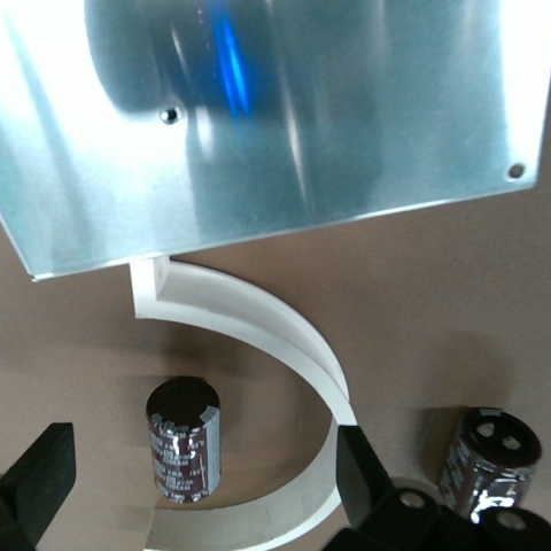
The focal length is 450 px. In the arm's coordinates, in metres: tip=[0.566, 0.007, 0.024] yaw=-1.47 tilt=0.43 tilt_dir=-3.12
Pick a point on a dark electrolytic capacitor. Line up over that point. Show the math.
Dark electrolytic capacitor: pixel (181, 443)
Going straight down, the gripper lands at: (207, 425)
Gap right in the picture ≈ -0.010 m
Gap up in the picture ≈ -0.004 m
Picture right, in the arm's axes = (cos(yaw), sin(yaw)) = (cos(-1.47), sin(-1.47)) = (0.101, -0.995)
Picture up, in the arm's axes = (-sin(yaw), cos(yaw)) = (0.995, 0.101)
Move = gap right · picture right + gap up · picture up = -0.010 · (0.101, -0.995) + (-0.004) · (0.995, 0.101) = (-0.005, 0.010) m
New position = tip + move = (0.566, 0.007) + (-0.005, 0.010) = (0.561, 0.017) m
Distance to move = √((-0.005)² + 0.010²) = 0.011 m
Lined up to begin with (within 0.02 m)? 0.011 < 0.02, so yes
